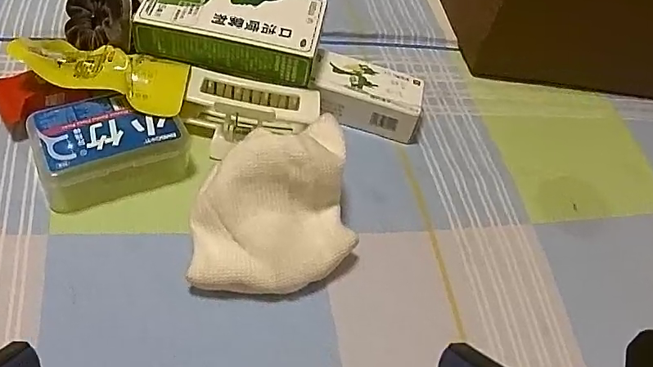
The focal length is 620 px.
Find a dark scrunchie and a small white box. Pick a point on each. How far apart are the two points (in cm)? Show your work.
Dark scrunchie: pixel (95, 11), depth ≈ 39.7 cm
Small white box: pixel (369, 94), depth ≈ 37.9 cm
Gap in the image plane ≈ 19.0 cm
Depth gap = 39.7 - 37.9 = 1.8 cm
Total distance = √(gap in the image plane² + depth gap²) = √(19.0² + 1.8²) = 19.1 cm
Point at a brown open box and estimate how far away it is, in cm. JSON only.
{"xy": [593, 7], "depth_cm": 38.4}
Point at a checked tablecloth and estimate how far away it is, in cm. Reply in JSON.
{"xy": [172, 335], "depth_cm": 29.2}
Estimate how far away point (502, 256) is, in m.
0.342
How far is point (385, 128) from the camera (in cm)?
38.8
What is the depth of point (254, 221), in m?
0.299
